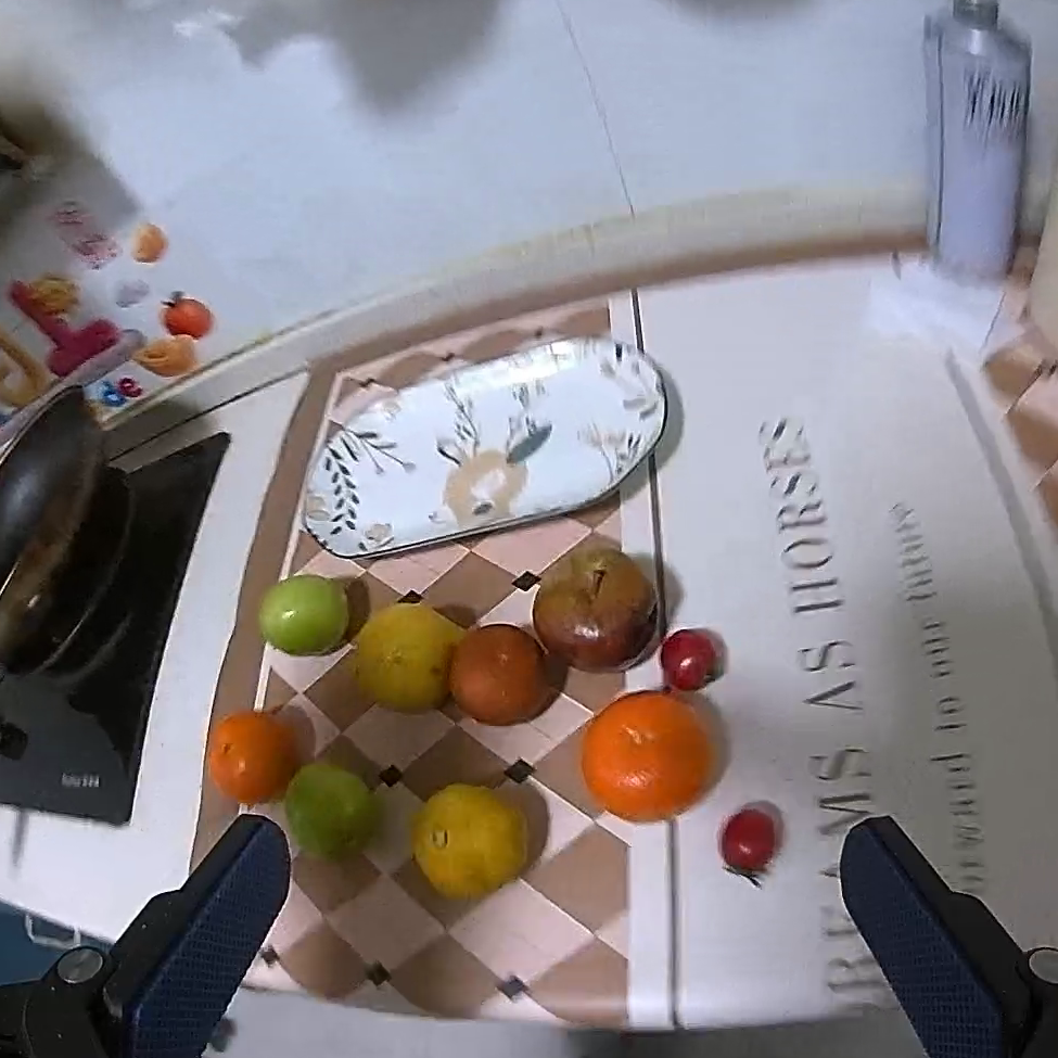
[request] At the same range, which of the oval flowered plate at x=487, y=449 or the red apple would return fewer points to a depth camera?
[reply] the red apple
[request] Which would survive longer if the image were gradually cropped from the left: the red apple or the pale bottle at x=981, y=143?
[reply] the pale bottle
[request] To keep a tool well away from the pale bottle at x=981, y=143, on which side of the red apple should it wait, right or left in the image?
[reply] left
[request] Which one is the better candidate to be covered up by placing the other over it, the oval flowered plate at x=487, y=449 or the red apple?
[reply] the red apple
